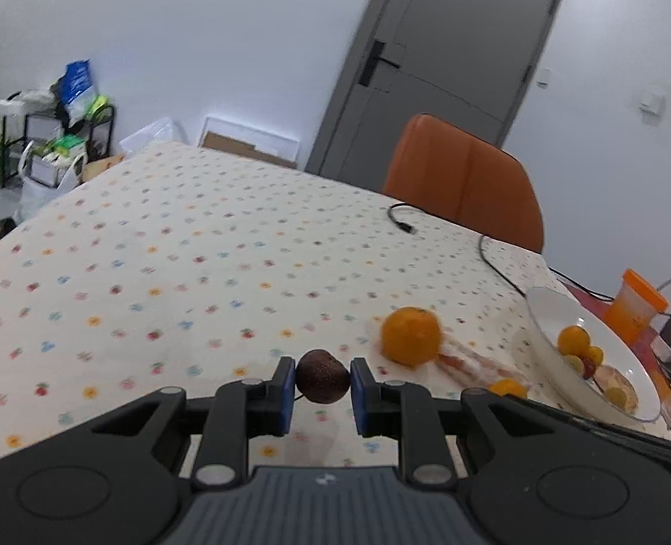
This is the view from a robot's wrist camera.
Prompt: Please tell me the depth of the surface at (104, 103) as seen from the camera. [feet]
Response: 4.3 ft.

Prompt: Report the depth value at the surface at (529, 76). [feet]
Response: 4.9 ft.

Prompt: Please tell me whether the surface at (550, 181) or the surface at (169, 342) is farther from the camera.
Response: The surface at (550, 181).

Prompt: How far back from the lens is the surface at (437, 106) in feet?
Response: 5.2 ft.

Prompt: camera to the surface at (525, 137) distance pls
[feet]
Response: 5.0 ft.

